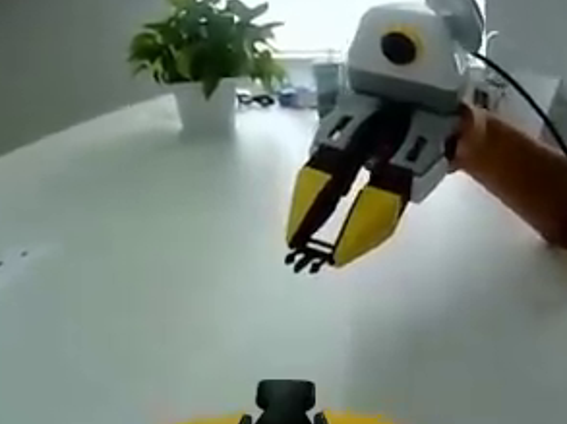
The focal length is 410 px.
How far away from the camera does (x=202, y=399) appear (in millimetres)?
237

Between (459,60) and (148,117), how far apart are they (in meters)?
1.144

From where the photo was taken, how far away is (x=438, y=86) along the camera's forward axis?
0.785 ft

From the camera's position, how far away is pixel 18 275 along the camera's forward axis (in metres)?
0.371

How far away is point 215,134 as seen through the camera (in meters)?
0.924

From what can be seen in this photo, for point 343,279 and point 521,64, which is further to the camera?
point 521,64

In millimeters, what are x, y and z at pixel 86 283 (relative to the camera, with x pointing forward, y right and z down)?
(362, -192, 69)

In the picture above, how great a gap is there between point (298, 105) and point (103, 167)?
71.2cm

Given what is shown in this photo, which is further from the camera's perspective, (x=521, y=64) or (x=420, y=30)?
(x=521, y=64)

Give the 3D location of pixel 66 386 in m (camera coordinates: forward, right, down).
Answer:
(0.239, -0.151, 0.121)

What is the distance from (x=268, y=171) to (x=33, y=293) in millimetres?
410

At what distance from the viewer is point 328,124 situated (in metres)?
0.265

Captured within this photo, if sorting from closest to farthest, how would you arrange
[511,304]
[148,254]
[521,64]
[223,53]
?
[511,304]
[148,254]
[223,53]
[521,64]

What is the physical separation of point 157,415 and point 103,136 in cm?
94.5

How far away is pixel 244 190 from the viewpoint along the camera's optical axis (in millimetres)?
580

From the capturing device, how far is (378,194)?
0.219 metres

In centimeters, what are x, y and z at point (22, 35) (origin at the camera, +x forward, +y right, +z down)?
(215.3, -173.5, -119.6)

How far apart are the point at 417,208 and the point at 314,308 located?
0.246 meters

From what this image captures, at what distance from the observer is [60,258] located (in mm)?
407

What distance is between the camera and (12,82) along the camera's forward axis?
7.456 feet

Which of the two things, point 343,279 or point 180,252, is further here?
point 180,252

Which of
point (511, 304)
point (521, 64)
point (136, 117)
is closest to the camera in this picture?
point (511, 304)

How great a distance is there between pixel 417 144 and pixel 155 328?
0.770 feet
